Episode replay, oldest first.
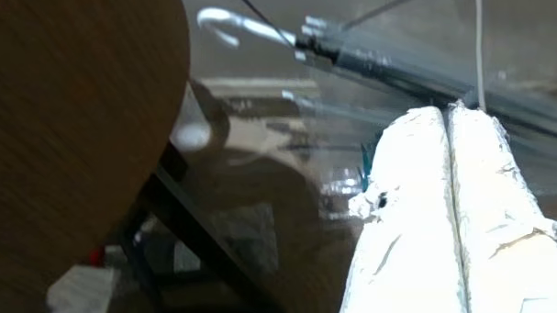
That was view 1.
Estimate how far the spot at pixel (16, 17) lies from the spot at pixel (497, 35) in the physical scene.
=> 577 mm
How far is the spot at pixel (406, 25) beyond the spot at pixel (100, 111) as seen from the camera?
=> 383 mm
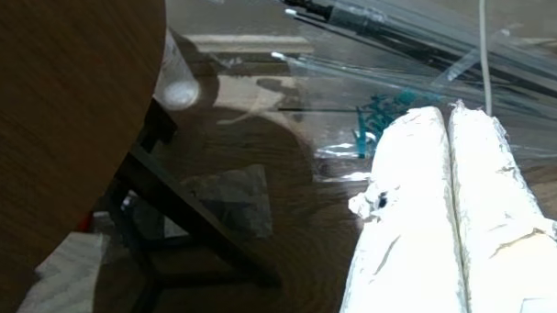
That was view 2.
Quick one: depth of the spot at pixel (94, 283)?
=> 788 mm
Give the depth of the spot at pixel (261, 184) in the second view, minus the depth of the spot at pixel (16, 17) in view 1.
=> 514 mm
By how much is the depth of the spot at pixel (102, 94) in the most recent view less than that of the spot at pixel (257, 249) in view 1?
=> 474 mm
